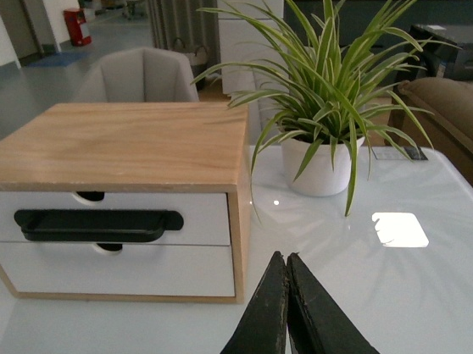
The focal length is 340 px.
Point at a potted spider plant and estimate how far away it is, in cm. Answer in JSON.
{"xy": [326, 100], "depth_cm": 61.3}
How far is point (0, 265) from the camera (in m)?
0.46
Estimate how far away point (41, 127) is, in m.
0.52
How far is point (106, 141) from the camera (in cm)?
46.7
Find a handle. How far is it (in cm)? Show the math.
Position in the image: (92, 225)
Endpoints: (19, 225), (181, 226)
Apparent span = sqrt((181 - 19)^2 + (226 - 225)^2) = 162 px
Real span: about 18.6 cm
Depth = focal length * real span / apparent span = 340 * 18.6 / 162 = 39.0 cm
